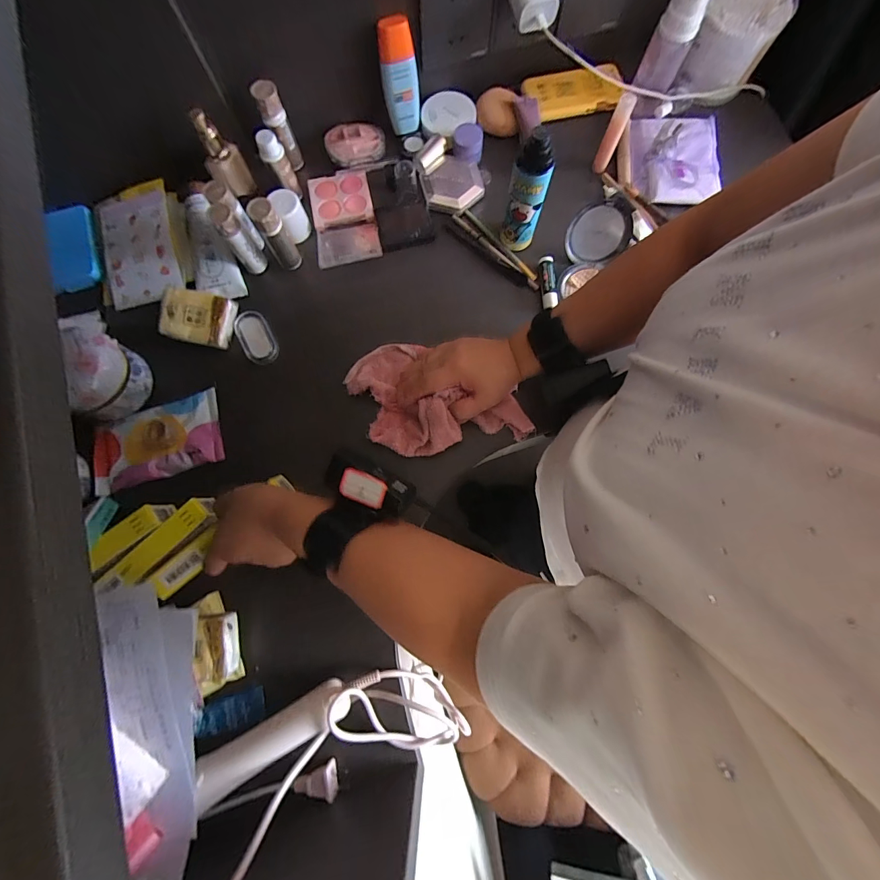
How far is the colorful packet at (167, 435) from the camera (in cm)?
42.5
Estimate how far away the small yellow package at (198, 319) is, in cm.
45.3
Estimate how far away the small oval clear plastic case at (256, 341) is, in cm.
46.2
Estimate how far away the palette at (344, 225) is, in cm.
47.6
